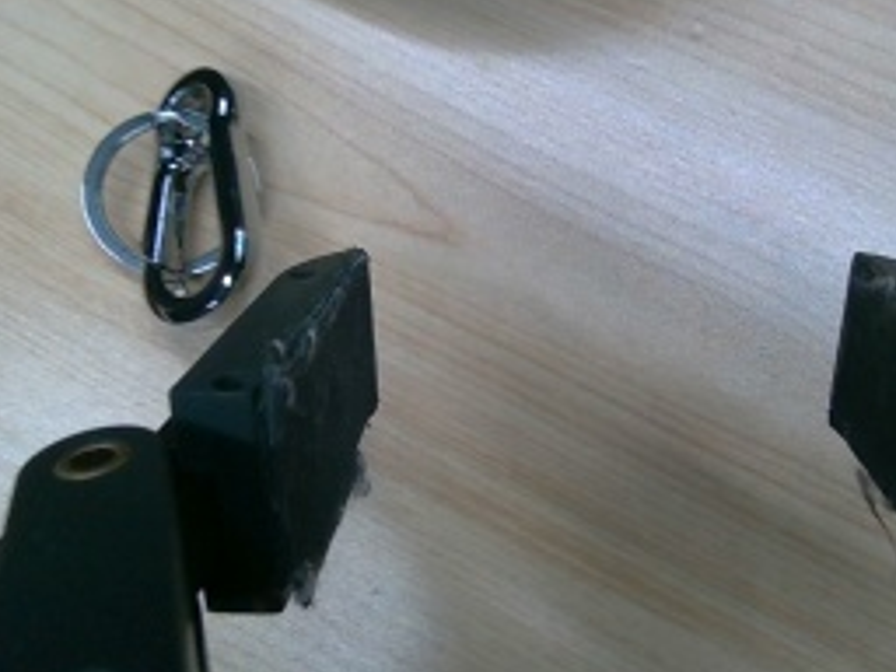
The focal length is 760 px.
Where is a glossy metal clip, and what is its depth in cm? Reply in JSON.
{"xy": [187, 281], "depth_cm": 13.4}
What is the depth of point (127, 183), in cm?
14.0
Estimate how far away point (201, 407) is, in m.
0.066
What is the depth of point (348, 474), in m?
0.090
